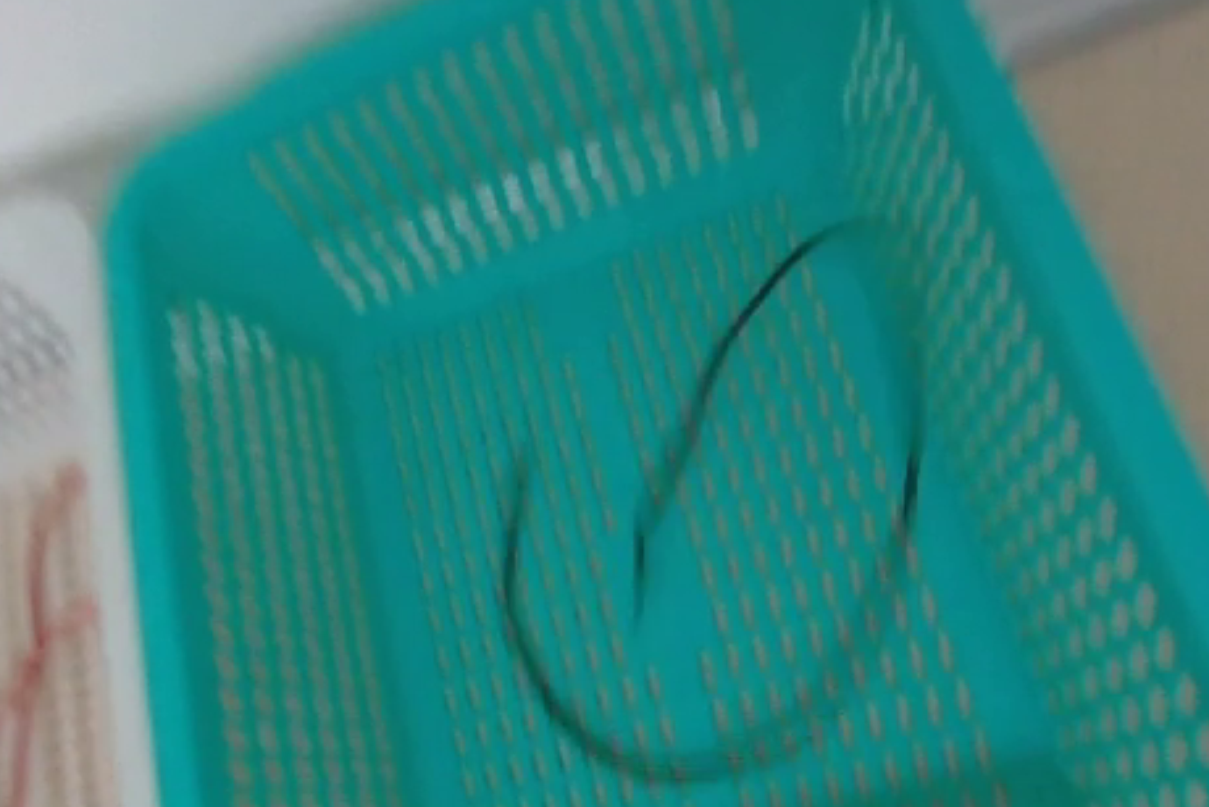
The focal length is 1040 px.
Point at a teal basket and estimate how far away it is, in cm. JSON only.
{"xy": [463, 251], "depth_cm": 40.0}
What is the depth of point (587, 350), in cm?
38.6
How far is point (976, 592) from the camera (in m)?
0.315
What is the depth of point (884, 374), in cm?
34.1
